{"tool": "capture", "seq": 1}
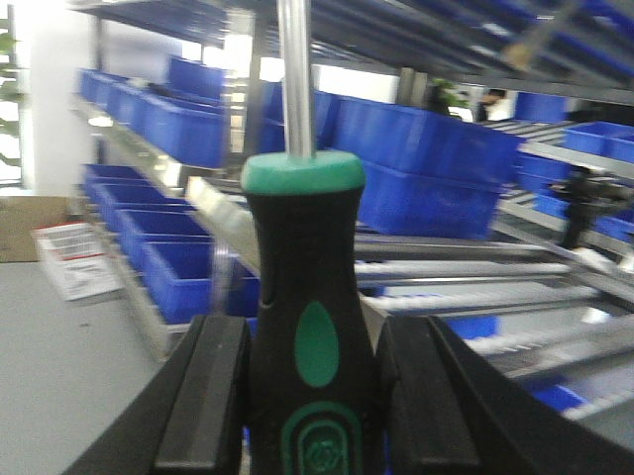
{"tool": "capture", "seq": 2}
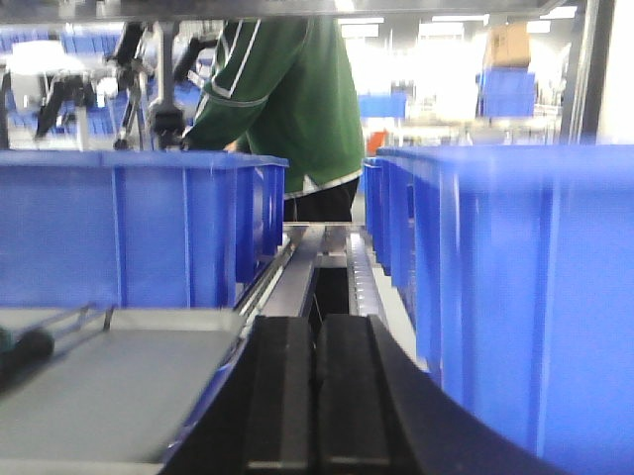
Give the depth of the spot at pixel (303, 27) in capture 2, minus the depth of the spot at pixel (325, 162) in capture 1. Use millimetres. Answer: 977 millimeters
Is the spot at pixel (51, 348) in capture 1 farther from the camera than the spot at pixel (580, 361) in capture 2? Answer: yes
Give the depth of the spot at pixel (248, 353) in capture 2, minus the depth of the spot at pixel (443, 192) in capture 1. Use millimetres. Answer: -967 millimeters
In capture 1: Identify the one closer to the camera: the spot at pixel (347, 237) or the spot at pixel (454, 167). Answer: the spot at pixel (347, 237)
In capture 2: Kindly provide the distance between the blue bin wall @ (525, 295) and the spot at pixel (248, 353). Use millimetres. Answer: 168 millimeters
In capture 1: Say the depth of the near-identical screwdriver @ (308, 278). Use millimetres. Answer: 105 millimeters
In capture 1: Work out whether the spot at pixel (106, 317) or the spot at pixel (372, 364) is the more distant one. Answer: the spot at pixel (106, 317)
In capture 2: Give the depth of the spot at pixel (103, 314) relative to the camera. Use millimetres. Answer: 468 millimeters
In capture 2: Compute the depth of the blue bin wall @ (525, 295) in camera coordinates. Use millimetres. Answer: 226 millimeters
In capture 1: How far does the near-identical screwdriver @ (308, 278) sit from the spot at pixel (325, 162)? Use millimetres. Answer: 25 millimeters
